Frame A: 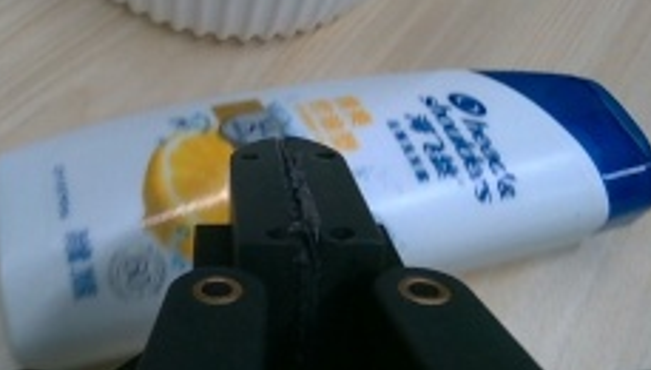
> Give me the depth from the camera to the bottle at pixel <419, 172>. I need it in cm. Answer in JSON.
{"answer_cm": 15.3}
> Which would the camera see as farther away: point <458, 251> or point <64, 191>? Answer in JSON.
{"answer": "point <458, 251>"}
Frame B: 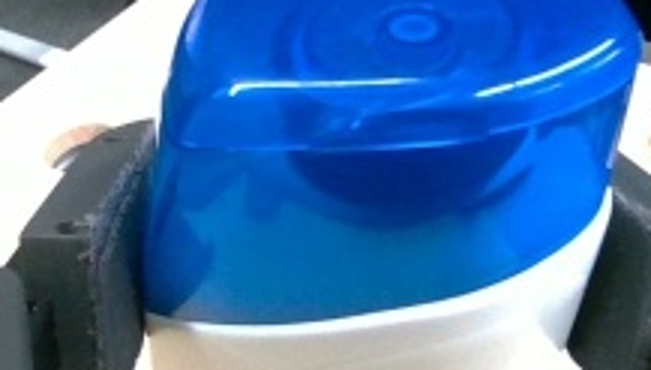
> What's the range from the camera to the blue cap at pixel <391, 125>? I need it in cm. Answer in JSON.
{"answer_cm": 6.1}
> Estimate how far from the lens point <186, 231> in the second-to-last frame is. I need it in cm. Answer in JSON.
{"answer_cm": 13.1}
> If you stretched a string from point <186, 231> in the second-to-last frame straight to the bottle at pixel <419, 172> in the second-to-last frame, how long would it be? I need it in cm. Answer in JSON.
{"answer_cm": 5.8}
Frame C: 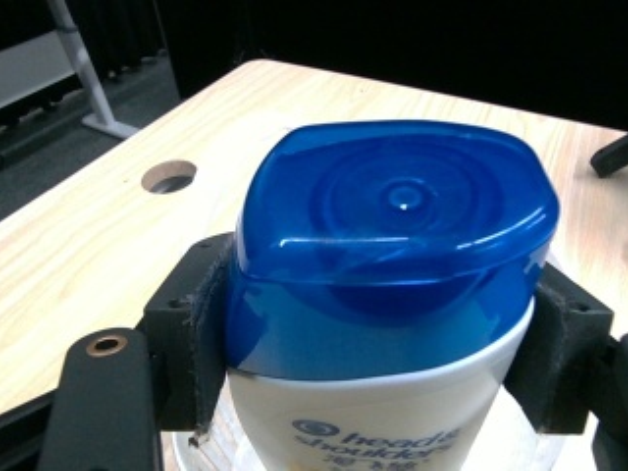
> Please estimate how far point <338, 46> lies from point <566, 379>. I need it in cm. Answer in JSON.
{"answer_cm": 112.5}
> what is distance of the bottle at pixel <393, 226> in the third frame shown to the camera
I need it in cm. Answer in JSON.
{"answer_cm": 6.2}
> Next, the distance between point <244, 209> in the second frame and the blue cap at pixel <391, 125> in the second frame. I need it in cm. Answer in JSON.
{"answer_cm": 1.7}
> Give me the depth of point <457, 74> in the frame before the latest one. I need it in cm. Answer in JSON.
{"answer_cm": 6.3}
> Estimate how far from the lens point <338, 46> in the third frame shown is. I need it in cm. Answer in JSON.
{"answer_cm": 107.8}
